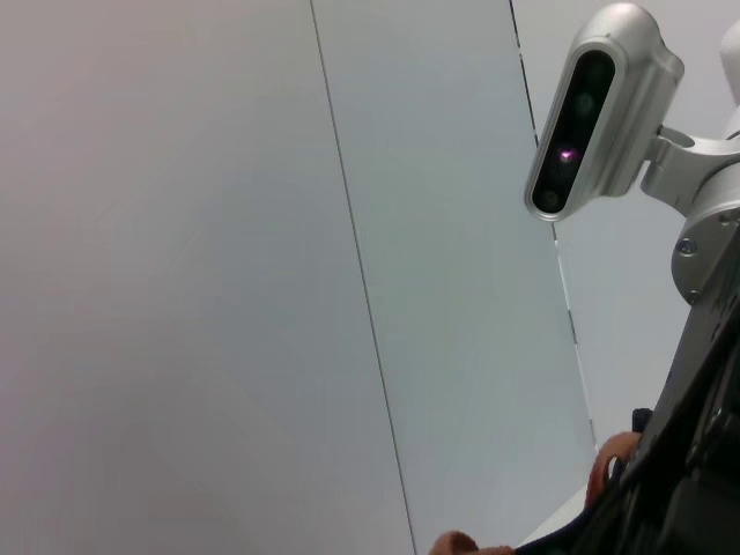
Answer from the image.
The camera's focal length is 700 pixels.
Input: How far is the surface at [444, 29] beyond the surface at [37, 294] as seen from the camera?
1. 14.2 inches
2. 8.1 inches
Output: 1.
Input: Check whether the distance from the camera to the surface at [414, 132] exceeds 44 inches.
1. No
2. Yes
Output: 1.
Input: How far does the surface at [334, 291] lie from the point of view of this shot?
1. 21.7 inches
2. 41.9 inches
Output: 1.
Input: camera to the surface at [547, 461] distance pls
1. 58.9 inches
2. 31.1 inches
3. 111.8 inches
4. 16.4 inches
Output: 2.
